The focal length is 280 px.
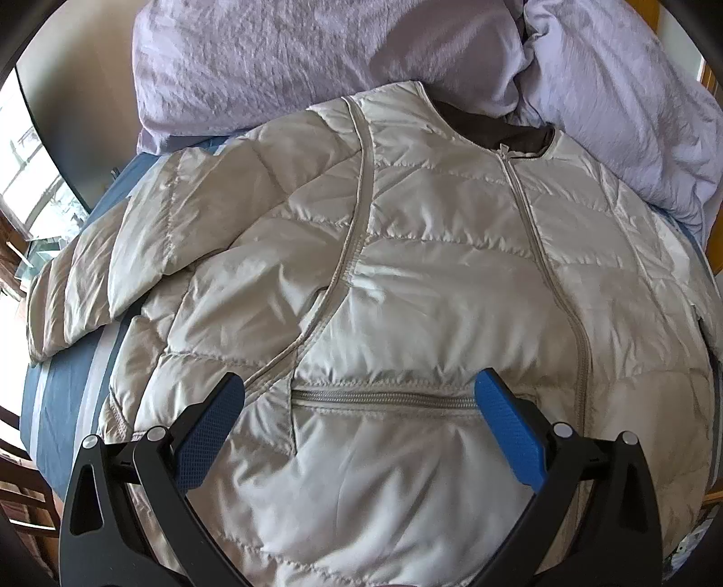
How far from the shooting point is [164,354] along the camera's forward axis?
0.484 ft

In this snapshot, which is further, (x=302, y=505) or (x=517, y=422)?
(x=302, y=505)

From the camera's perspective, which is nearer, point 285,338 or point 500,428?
point 500,428

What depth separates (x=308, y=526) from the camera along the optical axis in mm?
92

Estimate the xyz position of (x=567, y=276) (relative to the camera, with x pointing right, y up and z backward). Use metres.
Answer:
(0.152, 0.014, -0.167)

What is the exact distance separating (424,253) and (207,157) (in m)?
0.23

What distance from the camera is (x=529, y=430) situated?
6.6cm

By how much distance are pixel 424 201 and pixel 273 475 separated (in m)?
0.21

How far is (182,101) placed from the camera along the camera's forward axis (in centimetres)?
27.4

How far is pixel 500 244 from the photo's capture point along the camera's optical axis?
0.595ft

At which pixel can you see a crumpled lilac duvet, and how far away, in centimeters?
(316, 59), 24.0 centimeters

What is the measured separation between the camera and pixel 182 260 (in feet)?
0.55

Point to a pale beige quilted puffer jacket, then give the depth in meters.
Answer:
(429, 271), 0.162 meters

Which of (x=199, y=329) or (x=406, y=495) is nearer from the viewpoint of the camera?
(x=406, y=495)

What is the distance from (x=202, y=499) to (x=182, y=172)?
0.27m

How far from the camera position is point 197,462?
6.5cm

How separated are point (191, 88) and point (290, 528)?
48.4 cm

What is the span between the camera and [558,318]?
138 millimetres

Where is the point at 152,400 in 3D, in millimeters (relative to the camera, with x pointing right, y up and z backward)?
(-127, -64, -125)

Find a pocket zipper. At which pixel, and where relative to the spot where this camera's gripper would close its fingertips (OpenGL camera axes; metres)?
(384, 400), offset (0.010, -0.012, 0.011)
